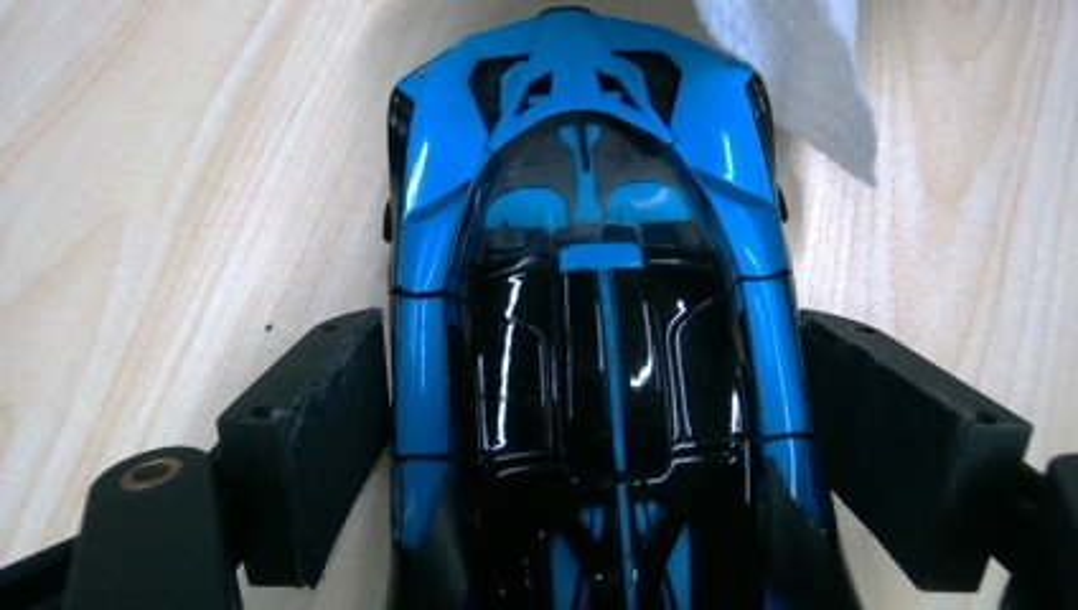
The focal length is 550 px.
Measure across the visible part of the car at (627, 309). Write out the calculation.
True size ≈ 5.7 cm
Opposite edges: (393, 317), (794, 304)
Size in pixels = √((794 - 393)² + (317 - 304)²) = 401 px
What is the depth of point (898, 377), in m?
0.067
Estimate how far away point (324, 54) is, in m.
0.128
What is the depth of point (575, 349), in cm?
6.9
